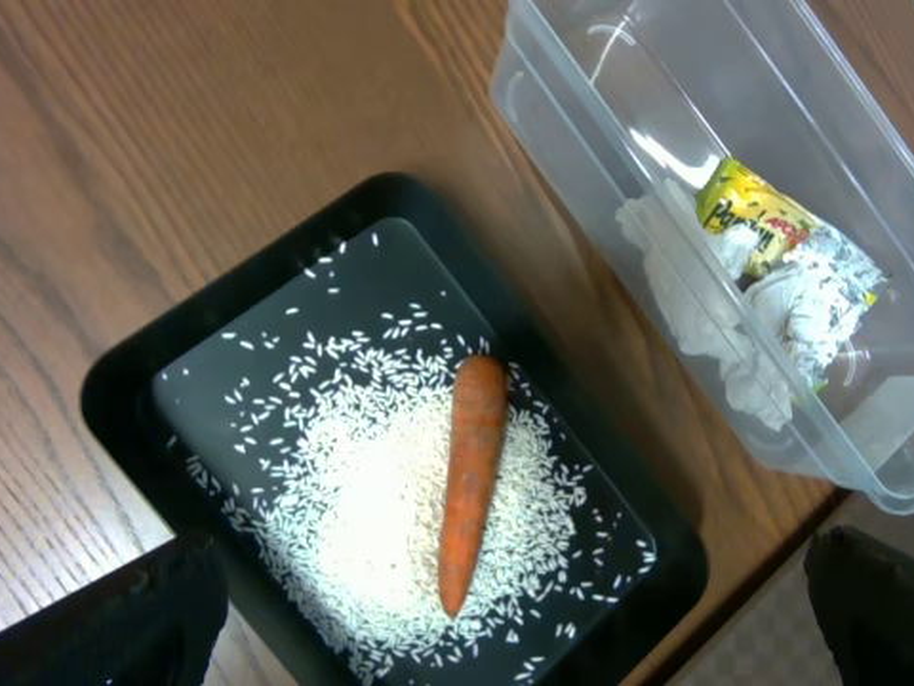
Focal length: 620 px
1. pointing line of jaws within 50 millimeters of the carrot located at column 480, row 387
no
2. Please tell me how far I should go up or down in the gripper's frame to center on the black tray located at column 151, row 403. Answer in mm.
down 85 millimeters
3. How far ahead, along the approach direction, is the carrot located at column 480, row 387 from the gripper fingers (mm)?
201 millimeters
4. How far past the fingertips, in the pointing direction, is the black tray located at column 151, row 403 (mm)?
185 millimeters
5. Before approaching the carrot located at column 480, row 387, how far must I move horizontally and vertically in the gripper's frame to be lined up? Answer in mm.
left 16 millimeters, down 85 millimeters
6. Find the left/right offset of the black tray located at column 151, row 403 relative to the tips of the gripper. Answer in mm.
left 176 millimeters
